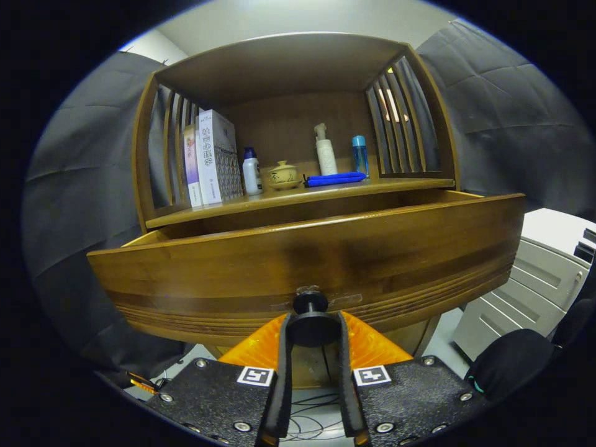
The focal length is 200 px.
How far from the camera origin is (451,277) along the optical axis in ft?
0.469

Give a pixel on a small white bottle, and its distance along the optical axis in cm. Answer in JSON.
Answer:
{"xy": [251, 172], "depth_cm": 46.8}

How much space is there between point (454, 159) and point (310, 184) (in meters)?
0.300

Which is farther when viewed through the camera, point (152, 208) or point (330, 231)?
point (152, 208)

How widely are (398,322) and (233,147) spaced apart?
22.48 inches

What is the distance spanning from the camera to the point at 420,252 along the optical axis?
137 mm

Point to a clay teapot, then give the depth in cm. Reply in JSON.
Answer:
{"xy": [284, 176], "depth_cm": 48.0}

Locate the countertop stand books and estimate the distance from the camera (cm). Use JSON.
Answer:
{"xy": [214, 158], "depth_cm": 38.6}

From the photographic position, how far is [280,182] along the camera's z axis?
19.26 inches

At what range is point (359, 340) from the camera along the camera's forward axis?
0.298ft

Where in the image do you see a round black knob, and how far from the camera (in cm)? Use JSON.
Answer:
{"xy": [311, 321], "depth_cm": 11.2}

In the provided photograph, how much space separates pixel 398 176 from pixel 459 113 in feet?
2.939

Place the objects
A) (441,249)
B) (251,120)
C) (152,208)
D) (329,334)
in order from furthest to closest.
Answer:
(251,120), (152,208), (441,249), (329,334)

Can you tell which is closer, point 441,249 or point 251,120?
point 441,249

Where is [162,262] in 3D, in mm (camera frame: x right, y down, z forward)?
(-115, 36, 141)

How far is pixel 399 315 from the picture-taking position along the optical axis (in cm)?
14.8

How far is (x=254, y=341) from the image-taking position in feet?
0.313

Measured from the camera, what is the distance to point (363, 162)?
1.610 ft

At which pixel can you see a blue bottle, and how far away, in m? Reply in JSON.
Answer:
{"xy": [360, 154], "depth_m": 0.486}

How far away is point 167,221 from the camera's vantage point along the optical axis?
0.283 m

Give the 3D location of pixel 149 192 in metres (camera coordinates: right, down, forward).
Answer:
(-0.268, -0.067, 0.291)

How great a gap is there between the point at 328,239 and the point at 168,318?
188 millimetres

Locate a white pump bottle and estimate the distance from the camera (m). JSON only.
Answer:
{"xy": [325, 151], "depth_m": 0.497}
